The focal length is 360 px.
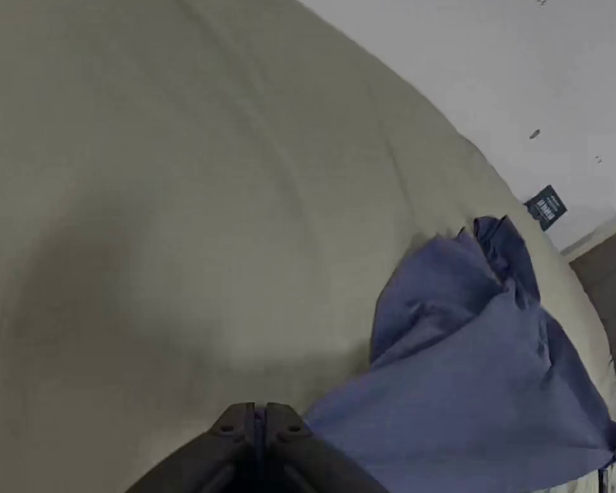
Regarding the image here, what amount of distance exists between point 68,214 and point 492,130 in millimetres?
1168

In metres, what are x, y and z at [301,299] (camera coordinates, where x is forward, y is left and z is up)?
(0.217, 0.003, -0.032)

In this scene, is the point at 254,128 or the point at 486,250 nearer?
the point at 254,128

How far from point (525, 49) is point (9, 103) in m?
1.147

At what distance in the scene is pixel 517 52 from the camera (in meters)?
0.830

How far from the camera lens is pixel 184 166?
0.695ft

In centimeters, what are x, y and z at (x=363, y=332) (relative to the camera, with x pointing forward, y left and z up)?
(23.8, -3.9, -5.8)

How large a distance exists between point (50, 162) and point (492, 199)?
0.827 m

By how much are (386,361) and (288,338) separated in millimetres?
73

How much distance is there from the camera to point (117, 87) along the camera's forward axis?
8.27 inches

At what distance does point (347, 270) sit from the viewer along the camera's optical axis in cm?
26.1

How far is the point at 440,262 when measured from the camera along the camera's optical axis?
0.338m

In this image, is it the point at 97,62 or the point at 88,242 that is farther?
the point at 97,62

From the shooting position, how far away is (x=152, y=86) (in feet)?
0.760

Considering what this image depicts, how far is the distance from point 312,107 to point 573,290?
115.5cm

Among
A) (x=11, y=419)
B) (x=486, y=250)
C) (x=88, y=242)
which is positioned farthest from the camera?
(x=486, y=250)

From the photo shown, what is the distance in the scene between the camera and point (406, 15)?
806 millimetres

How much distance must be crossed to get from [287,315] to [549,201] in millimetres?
1364

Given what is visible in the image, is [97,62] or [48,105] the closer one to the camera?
[48,105]

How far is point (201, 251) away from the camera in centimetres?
18.8

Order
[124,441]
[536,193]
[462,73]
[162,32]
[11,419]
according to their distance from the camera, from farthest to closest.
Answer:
[536,193]
[462,73]
[162,32]
[124,441]
[11,419]

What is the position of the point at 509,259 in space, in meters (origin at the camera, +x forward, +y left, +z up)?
(0.458, -0.284, -0.016)

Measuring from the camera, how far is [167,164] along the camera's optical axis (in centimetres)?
20.4
